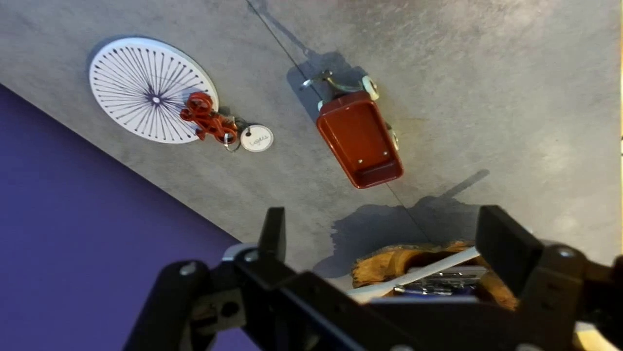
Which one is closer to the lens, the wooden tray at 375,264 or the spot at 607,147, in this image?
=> spot at 607,147
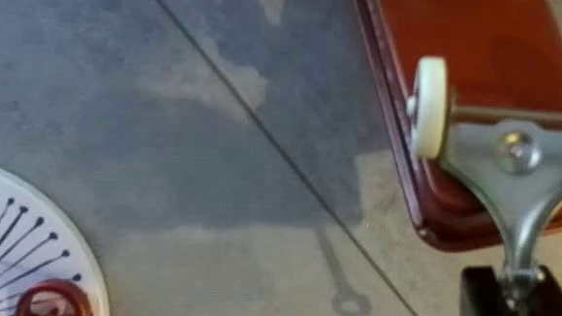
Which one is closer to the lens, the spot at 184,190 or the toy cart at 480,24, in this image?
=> toy cart at 480,24
